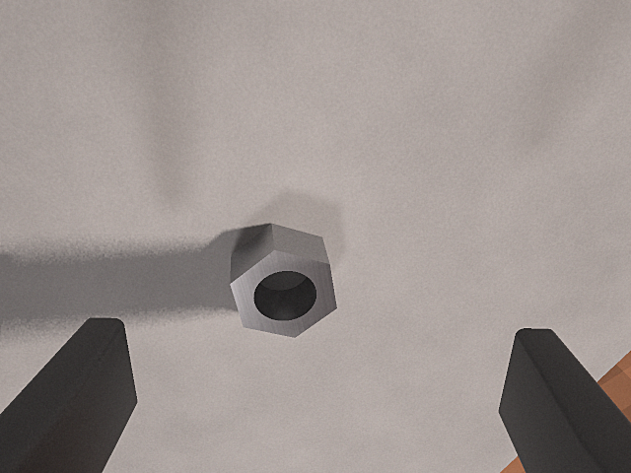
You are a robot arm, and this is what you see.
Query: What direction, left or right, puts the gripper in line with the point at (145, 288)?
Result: left
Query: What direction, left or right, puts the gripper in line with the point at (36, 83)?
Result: left
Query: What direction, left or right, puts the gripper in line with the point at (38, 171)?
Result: left
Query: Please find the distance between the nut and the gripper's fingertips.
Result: 3.9 centimetres
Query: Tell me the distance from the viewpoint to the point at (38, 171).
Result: 11.4 centimetres
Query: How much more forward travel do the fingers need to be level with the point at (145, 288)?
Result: 3.7 centimetres
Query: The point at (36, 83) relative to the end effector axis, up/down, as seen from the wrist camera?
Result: up 5.3 centimetres
